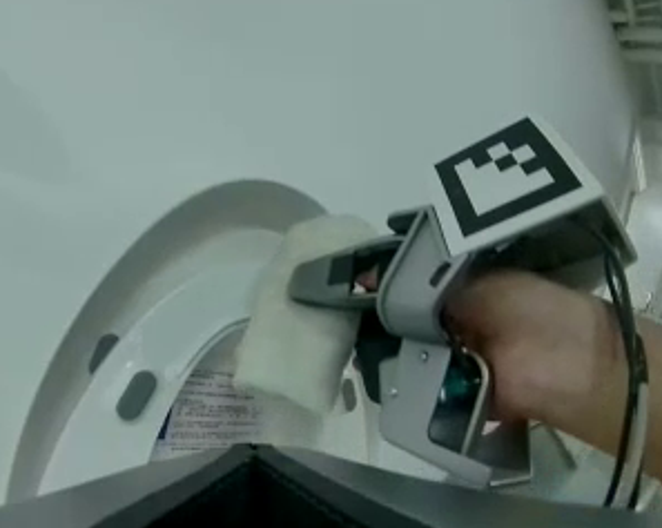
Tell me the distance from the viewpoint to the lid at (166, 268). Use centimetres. about 25.6 centimetres
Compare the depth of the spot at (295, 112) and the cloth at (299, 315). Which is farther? the spot at (295, 112)
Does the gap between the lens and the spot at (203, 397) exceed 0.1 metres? yes
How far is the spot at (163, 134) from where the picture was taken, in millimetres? about 358 millimetres
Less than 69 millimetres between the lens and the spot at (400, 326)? no
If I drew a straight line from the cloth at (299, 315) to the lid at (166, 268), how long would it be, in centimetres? about 12.1 centimetres
